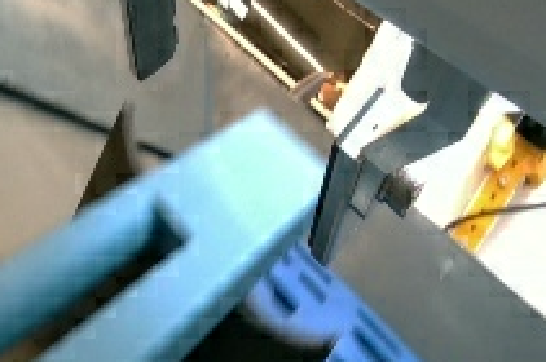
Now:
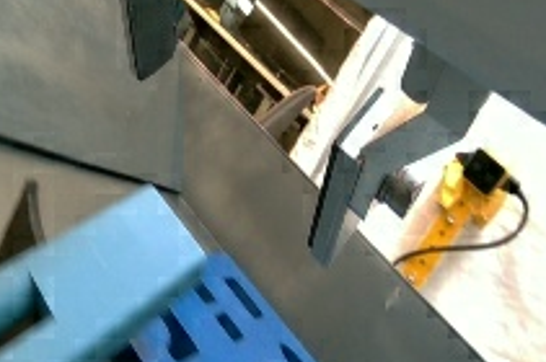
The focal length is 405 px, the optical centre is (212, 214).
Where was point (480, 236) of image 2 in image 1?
[535, 196]
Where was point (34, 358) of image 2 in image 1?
[180, 286]
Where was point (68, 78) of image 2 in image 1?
[105, 45]
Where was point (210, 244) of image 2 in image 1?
hidden
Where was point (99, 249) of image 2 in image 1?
[222, 172]
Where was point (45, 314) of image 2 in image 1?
[175, 242]
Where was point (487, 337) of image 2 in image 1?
[545, 301]
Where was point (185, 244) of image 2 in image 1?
[311, 167]
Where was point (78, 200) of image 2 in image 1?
hidden
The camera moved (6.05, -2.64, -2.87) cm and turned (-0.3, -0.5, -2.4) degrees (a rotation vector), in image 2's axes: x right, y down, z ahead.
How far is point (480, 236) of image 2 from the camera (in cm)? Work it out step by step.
In image 1: (535, 196)
Lens distortion: small
Corrected for the turn = (535, 196) rotated by (0.3, 0.5, 2.4) degrees = (541, 207)
Shift in x = 541 − 480 = 61 px
Pixels from centre = 541 − 212 = 329 px
Depth = (focal length × move right − pixels from centre × move ahead) ÷ shift = (405 × 6.05 − 329 × (-2.87)) ÷ 61 = (2450.25 − (-944.23)) ÷ 61 = 3394.48 ÷ 61 = 55.6 cm
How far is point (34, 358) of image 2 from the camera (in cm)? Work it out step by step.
In image 1: (180, 286)
Lens distortion: small, but non-square pixels can throw off triangulation
Depth by eye ≈ 15.9 cm
